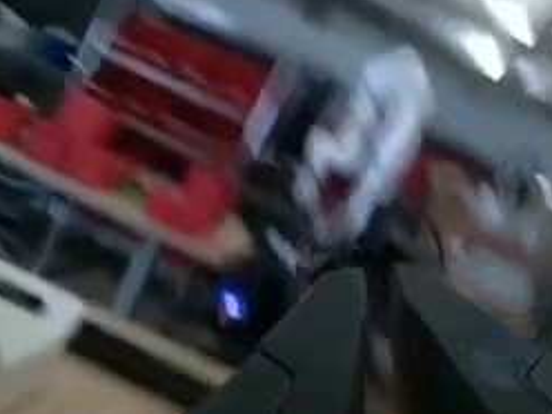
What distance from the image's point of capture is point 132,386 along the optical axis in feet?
2.551

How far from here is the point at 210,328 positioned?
381.7cm

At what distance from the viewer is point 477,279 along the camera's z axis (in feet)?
7.645

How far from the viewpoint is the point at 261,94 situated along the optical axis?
4454mm

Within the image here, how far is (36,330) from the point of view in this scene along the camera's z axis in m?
0.696

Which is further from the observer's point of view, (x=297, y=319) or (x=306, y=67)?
(x=306, y=67)

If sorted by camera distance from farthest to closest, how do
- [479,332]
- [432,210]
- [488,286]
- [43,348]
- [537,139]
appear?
1. [537,139]
2. [432,210]
3. [488,286]
4. [43,348]
5. [479,332]

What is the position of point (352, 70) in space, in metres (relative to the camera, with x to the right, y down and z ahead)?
(0.485, -0.857, 4.459)

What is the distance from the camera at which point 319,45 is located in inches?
176.46

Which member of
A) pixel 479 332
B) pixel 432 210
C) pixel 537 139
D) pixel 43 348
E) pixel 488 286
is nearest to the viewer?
pixel 479 332

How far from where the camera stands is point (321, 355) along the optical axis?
0.074m

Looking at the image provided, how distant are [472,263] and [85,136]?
4.345 feet

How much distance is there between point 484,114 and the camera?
441.1 cm

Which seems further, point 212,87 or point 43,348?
point 212,87

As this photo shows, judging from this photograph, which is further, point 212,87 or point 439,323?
point 212,87

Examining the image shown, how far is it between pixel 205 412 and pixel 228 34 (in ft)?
15.039

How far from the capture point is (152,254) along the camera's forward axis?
2482mm

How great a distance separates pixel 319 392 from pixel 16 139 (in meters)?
2.555

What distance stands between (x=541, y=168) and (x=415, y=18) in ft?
3.976

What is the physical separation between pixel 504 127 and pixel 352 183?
2.354 m

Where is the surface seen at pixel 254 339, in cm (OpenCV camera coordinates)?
(-10.3, 68.3, 378.1)

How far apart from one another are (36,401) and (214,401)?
64.3 centimetres

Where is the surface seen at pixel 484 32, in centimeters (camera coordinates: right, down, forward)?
(123.6, -103.6, 416.6)
